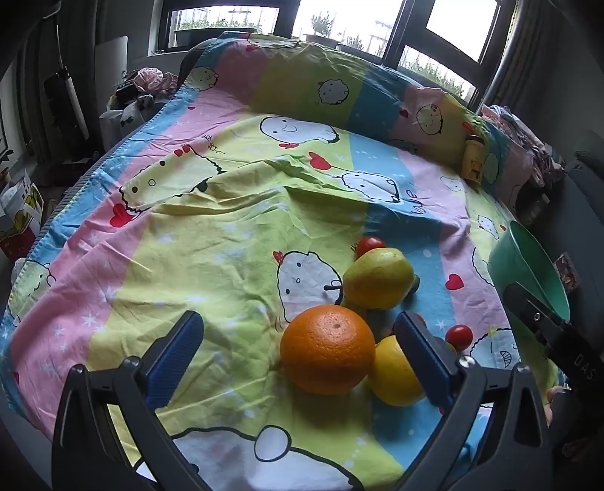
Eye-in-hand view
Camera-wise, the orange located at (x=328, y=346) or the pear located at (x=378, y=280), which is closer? The orange
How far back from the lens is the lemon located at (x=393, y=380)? About 121mm
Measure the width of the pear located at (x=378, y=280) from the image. About 57mm
